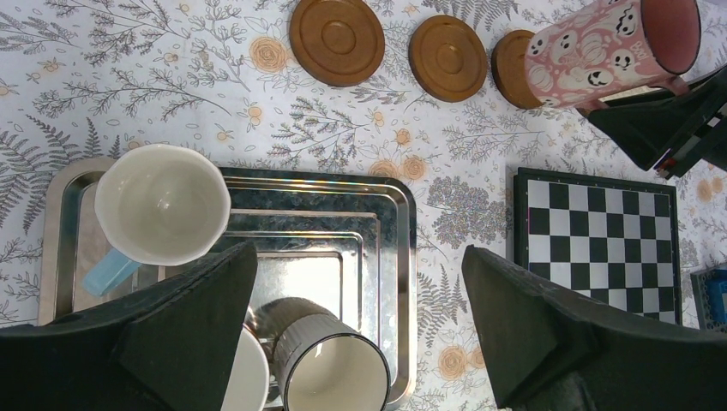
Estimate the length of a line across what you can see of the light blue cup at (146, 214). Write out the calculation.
Actual span ≈ 7.7 cm
Edges: (124, 156), (166, 265)
Span in pixels = √((166 - 124)² + (265 - 156)²) = 117 px
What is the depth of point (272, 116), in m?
0.389
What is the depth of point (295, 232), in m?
0.386
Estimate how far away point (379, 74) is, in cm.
43.6
